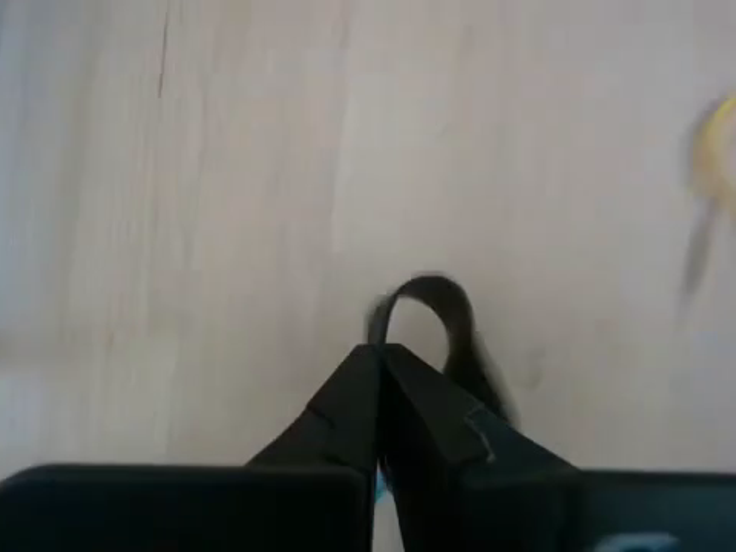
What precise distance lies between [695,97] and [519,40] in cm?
4.9

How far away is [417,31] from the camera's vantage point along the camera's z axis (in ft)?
0.502

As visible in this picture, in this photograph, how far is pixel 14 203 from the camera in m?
0.175

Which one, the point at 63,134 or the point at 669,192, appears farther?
the point at 63,134

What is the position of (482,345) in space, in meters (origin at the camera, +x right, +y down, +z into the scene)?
(0.031, 0.019, 0.141)

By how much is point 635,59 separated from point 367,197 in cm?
8.2

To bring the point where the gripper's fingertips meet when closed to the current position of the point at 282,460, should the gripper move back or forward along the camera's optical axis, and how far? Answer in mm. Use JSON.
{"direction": "back", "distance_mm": 52}

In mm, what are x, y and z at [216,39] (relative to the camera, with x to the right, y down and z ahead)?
(-52, -81, 166)

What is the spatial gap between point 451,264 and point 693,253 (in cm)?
6.1

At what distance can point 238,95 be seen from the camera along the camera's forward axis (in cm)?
16.2

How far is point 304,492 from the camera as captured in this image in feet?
0.113

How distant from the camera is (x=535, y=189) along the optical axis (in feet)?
0.467

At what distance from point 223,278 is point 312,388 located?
4.5 centimetres

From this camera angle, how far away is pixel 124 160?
16.8 cm

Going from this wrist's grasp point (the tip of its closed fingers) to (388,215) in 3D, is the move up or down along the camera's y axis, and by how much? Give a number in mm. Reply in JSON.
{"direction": "up", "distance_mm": 38}

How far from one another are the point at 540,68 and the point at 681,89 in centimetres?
3.6

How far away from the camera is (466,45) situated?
0.150 metres

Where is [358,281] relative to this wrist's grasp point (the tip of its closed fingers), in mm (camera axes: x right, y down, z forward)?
(-5, -19, 39)

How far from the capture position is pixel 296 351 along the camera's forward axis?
15.0cm

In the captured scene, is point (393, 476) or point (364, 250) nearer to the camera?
point (393, 476)

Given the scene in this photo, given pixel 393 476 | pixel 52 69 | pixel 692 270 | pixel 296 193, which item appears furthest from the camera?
pixel 52 69

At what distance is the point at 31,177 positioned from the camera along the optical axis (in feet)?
0.572

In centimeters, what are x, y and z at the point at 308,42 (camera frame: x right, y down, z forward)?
(-1.9, -7.5, 15.9)

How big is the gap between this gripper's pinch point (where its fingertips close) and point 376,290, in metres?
0.041

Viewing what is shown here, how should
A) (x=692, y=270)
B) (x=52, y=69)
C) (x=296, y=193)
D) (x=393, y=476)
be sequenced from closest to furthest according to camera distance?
(x=393, y=476)
(x=692, y=270)
(x=296, y=193)
(x=52, y=69)

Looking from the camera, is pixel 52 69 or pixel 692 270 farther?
pixel 52 69

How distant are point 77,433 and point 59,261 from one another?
2.39 inches
